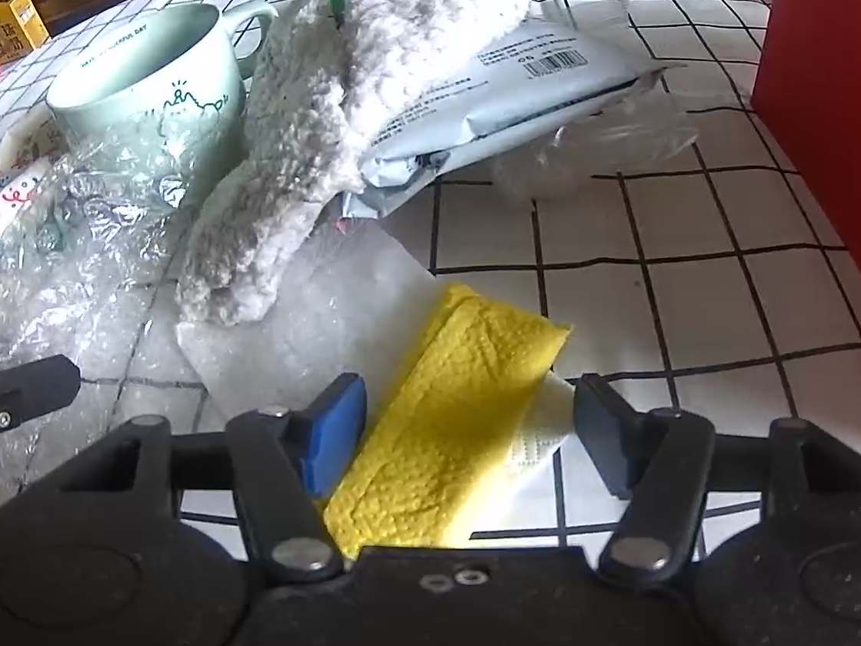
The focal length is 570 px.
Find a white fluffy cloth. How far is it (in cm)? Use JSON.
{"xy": [329, 85], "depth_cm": 17.4}
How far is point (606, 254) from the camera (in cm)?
19.8
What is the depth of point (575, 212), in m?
0.21
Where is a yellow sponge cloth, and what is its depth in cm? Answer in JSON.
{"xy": [418, 482], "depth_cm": 13.3}
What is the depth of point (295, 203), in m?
0.16
